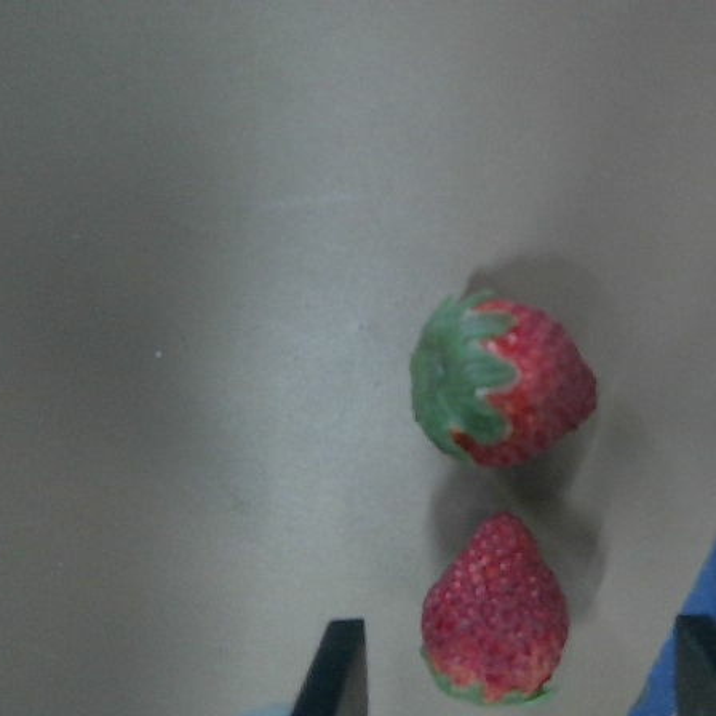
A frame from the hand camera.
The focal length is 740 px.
In the gripper's own coordinates, how far up or down is the strawberry near 494,616 from its approach axis in cm?
Up: 1.3 centimetres
